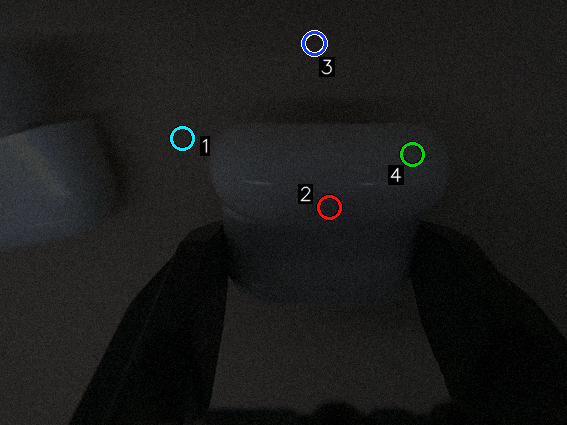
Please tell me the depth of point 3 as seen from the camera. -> Close to 3 in.
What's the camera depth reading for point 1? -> That's 4 in.
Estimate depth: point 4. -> Close to 3 in.
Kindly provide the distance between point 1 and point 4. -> approx 2 in
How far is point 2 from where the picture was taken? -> Approximately 3 in.
